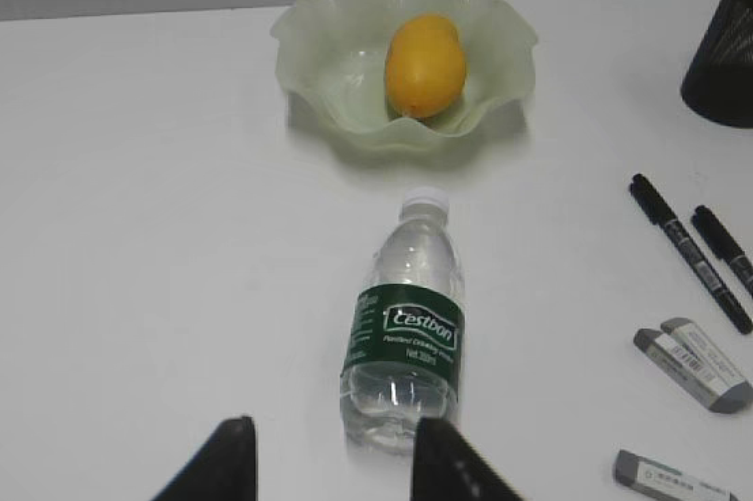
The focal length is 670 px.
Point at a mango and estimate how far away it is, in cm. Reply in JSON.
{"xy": [426, 65], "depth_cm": 50.6}
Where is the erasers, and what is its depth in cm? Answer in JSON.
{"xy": [696, 363], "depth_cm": 38.4}
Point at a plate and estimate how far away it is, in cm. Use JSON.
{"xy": [318, 69], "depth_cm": 56.9}
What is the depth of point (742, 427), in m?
0.376
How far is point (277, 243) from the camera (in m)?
0.467
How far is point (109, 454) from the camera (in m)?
0.372
